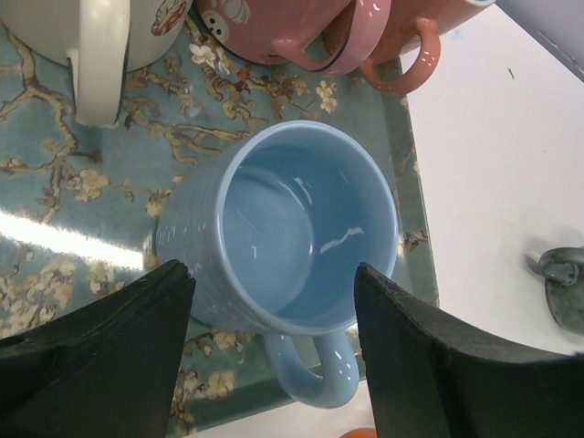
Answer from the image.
<question>In this photo, which way should my eyes move to go from the pink mug seen at (x=265, y=29) to the orange mug seen at (x=422, y=18), right or left?</question>
<answer>right</answer>
<question>Counting objects from the left edge of the photo, would the orange mug seen at (x=422, y=18) be counted before the blue handle seen at (x=322, y=391)?</question>
<answer>no</answer>
<question>If the image is covered over from the top downward, is the pink mug seen at (x=265, y=29) hidden before the blue handle seen at (x=322, y=391)?</question>
<answer>yes</answer>
<question>Which has less clearance from the photo's top edge, the pink mug seen at (x=265, y=29) or the blue handle seen at (x=322, y=391)?</question>
<answer>the pink mug</answer>
